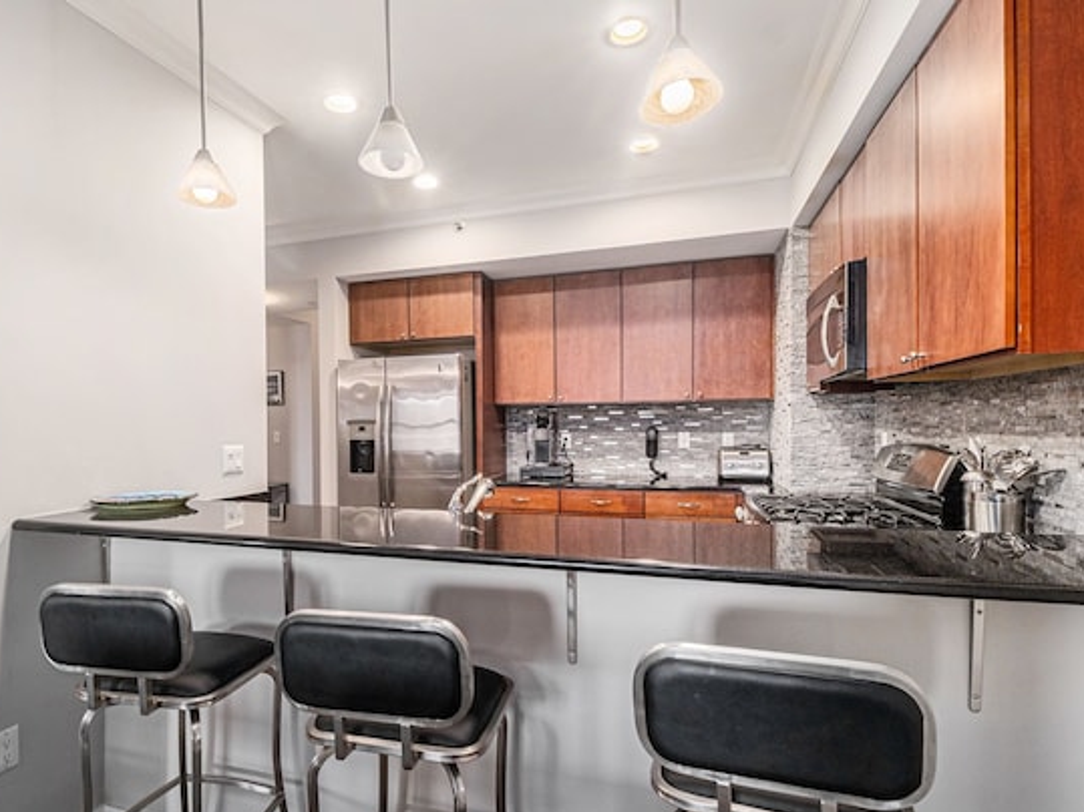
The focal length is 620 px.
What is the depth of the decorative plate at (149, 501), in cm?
188.5
